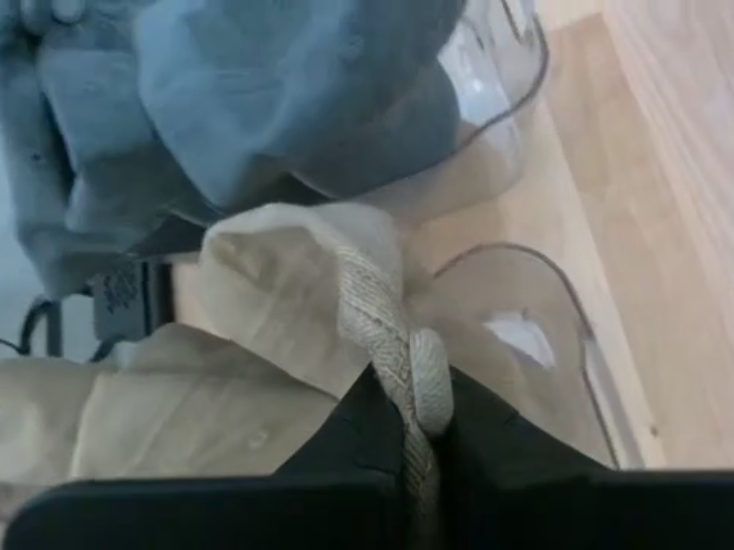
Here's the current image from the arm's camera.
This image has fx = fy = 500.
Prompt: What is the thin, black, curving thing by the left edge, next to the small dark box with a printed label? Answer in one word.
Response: Cable

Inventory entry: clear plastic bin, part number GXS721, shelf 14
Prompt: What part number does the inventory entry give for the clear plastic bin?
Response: GXS721

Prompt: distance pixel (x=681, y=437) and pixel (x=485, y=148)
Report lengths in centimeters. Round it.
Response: About 20 cm.

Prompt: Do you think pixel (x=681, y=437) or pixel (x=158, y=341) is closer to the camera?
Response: Pixel (x=158, y=341).

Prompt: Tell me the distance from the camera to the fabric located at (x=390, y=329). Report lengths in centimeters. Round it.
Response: About 9 cm.

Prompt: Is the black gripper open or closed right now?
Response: The gripper is closed, pinching some beige cloth.

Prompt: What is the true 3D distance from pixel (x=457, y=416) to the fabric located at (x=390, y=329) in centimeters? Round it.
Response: About 2 cm.

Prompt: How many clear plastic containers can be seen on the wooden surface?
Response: There are two clear plastic containers.

